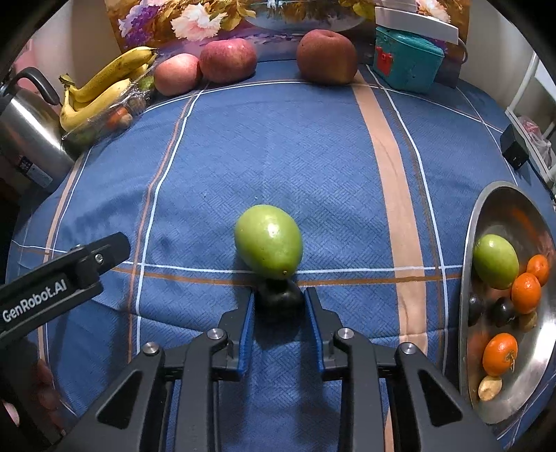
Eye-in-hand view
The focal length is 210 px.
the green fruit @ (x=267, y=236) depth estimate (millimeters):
103
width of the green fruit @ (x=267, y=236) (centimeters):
4
